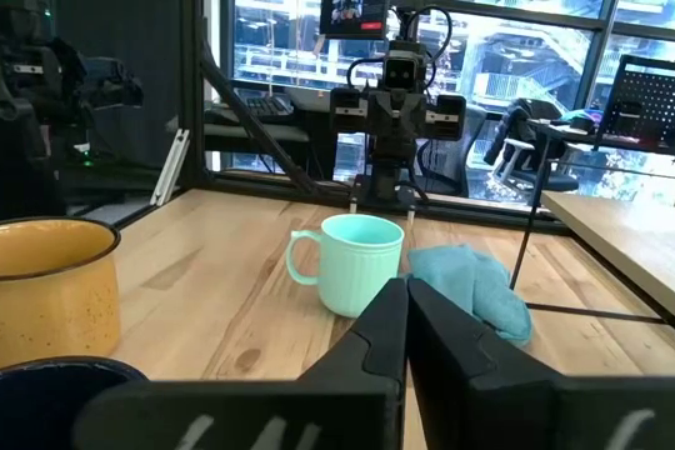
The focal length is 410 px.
From the camera's view, to reach the blue-teal cloth at (x=465, y=274), which way must the amber mug at (x=43, y=314) travel horizontally?
[A] right [B] left

[A] right

Can you say whether moving the gripper left would take it away from the turquoise mug at (x=365, y=231)?
[A] Yes [B] No

[B] No

The amber mug at (x=43, y=314) stays put while the turquoise mug at (x=365, y=231) is moved to it. Is that move closer to the camera or farther from the camera?
[A] closer [B] farther

[A] closer

Seen from the camera, does the amber mug at (x=43, y=314) have to move closer or farther to get over to the blue-teal cloth at (x=465, y=274)?
[A] farther [B] closer

[A] farther

